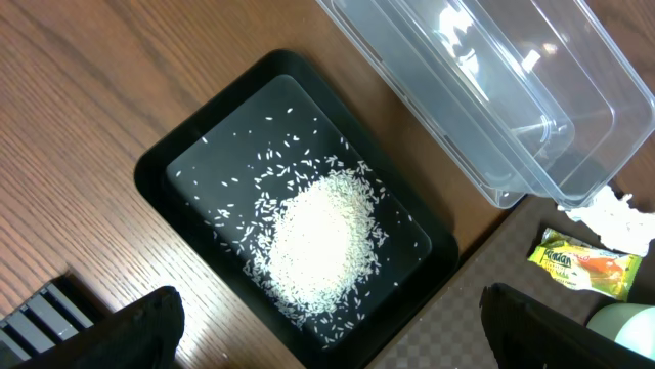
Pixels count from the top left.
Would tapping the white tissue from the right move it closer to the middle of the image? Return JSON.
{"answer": "yes"}

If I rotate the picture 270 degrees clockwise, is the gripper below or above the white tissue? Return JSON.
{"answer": "below"}

